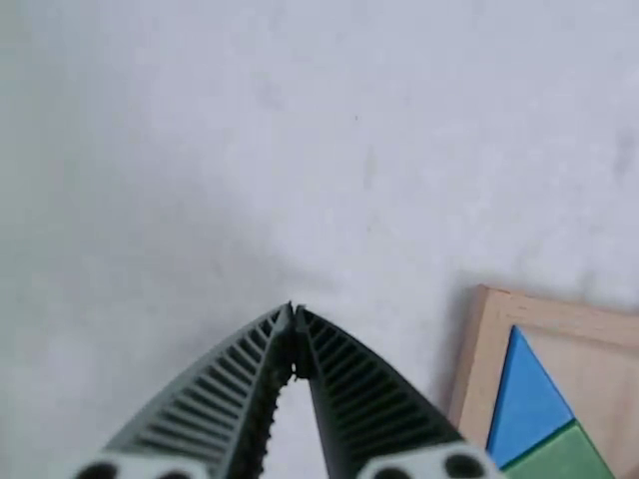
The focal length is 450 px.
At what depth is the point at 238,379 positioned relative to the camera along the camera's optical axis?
0.324ft

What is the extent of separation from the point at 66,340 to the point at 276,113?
0.093 meters

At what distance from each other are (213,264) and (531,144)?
10.2 cm

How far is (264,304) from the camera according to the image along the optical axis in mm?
137

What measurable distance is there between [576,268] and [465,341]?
1.64 inches

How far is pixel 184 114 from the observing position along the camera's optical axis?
13.2 cm

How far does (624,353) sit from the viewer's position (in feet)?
0.464

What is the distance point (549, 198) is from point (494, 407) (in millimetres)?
64

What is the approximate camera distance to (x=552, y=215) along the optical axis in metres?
0.138

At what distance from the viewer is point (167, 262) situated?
0.136 metres

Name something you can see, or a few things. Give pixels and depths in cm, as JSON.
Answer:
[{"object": "tray", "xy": [478, 349], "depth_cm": 12.5}]

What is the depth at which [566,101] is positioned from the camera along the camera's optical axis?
0.443ft

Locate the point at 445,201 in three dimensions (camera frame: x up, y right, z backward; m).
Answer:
(0.010, 0.041, -0.136)

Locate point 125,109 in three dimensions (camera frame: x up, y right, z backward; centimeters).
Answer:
(3.6, -5.3, -13.1)

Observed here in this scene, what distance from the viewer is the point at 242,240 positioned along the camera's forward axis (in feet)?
0.445
